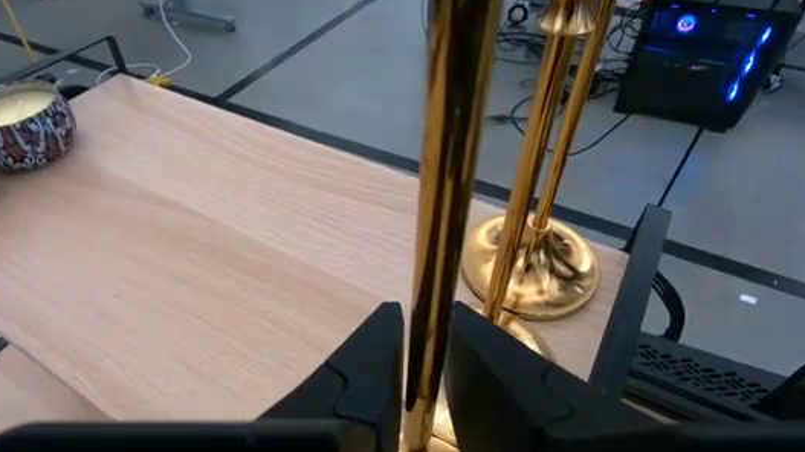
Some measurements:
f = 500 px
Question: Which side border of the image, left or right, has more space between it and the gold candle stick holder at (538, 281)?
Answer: Left

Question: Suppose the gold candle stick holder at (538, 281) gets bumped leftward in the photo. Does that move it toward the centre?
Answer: Yes

